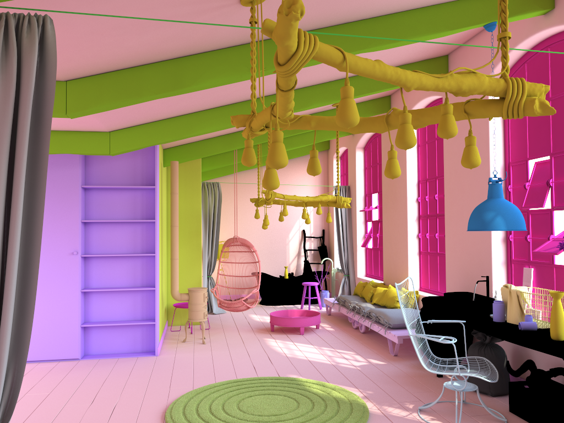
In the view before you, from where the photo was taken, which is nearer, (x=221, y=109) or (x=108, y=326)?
(x=221, y=109)

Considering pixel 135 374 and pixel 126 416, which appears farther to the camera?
pixel 135 374

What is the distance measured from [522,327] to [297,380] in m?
2.40

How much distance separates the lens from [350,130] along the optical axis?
10.5ft

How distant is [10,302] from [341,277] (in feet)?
32.6

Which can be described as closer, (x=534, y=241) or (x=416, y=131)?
(x=534, y=241)

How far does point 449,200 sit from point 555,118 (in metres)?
1.92

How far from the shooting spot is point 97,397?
16.6 feet

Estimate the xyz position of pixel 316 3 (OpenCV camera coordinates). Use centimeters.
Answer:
(26, -164, 376)

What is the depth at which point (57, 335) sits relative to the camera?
21.3ft

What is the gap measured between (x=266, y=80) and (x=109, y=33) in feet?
8.04

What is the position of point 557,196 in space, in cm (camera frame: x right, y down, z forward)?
(283, -21, 502)

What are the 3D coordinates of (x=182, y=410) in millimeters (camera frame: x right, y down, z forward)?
(-930, 1805, 4569)

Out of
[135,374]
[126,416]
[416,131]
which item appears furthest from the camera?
[416,131]

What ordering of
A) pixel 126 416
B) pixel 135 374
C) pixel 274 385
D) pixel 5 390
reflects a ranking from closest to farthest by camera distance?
pixel 5 390 → pixel 126 416 → pixel 274 385 → pixel 135 374

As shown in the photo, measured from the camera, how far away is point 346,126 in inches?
80.8

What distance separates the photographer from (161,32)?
11.6 feet

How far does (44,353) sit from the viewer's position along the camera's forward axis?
646 centimetres

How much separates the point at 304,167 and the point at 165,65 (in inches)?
347

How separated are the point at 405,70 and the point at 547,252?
3410mm

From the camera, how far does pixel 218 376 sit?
577cm

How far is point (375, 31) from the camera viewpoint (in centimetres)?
442

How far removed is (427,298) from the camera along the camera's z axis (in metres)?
6.39
